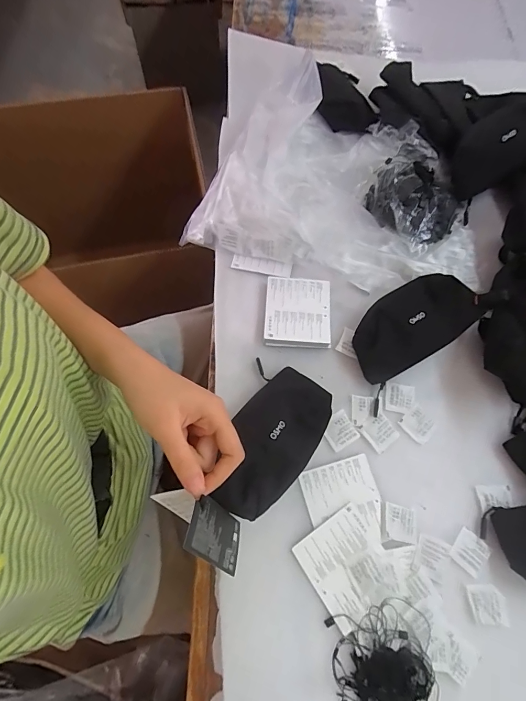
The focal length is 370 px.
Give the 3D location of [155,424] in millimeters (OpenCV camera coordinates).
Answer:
(-82, 57, 283)

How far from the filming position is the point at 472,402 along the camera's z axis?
493 mm

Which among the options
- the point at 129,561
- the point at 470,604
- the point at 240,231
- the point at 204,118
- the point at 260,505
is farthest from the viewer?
the point at 204,118

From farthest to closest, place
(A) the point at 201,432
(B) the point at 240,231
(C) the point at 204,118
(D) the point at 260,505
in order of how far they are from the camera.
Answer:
(C) the point at 204,118, (B) the point at 240,231, (D) the point at 260,505, (A) the point at 201,432

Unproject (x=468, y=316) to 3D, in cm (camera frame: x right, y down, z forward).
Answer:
(28.1, -4.7, 50.9)

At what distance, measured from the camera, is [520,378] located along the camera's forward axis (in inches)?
17.18

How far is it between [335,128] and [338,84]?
129mm

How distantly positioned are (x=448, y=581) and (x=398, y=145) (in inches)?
23.59

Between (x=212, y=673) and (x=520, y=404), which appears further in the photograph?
(x=520, y=404)

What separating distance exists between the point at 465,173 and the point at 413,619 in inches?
25.47

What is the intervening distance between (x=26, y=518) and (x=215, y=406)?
0.14 m

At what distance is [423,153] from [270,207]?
0.26 metres

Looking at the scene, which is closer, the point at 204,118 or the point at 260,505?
the point at 260,505

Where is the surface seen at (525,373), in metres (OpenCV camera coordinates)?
(0.304, 0.027, 0.429)

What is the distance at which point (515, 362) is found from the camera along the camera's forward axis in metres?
0.43

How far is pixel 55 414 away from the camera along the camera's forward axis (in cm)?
26.1

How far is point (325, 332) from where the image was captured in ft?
1.66

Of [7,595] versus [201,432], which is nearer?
[7,595]

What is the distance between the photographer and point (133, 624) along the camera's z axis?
467mm

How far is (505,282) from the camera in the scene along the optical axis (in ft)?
1.66

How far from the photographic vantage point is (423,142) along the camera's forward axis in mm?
564

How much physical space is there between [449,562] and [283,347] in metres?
0.32

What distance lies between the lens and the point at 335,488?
44.9 centimetres
